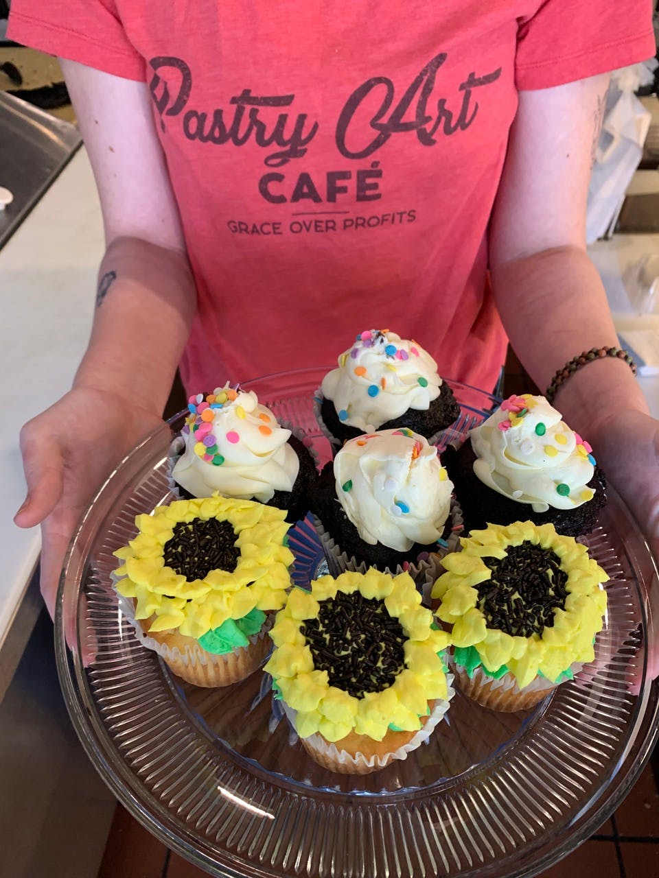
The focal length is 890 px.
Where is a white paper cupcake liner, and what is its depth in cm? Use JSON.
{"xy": [374, 759], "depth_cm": 38.2}
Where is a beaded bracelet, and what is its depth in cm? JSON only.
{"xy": [584, 362], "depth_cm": 45.6}
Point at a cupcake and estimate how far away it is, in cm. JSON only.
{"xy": [360, 669], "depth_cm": 37.1}
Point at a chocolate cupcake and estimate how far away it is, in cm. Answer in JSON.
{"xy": [526, 470], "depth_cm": 44.0}
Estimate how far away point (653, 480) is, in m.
0.421
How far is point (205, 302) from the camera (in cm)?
52.7
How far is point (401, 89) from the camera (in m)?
0.422
